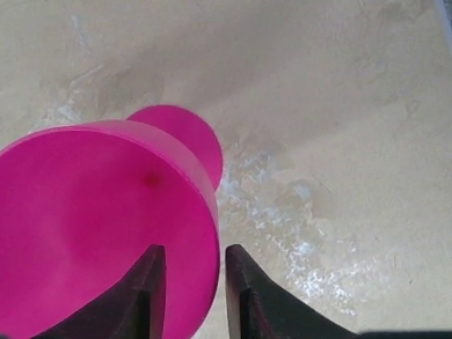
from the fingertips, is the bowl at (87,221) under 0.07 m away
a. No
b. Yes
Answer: b
